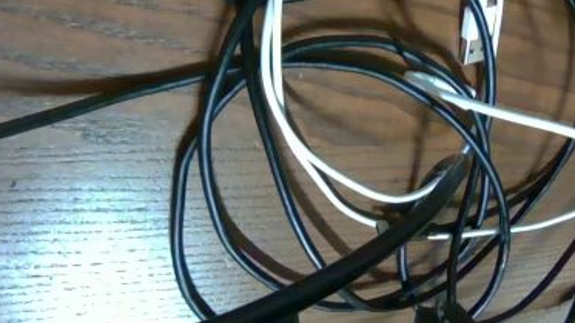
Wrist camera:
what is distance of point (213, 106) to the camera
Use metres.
0.182 m
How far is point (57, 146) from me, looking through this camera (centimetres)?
17.7 cm
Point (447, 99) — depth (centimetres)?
21.0 cm
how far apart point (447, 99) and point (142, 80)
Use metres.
0.122 m
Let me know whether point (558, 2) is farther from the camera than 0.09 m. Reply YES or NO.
YES
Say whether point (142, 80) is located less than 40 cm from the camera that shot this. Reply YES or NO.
YES
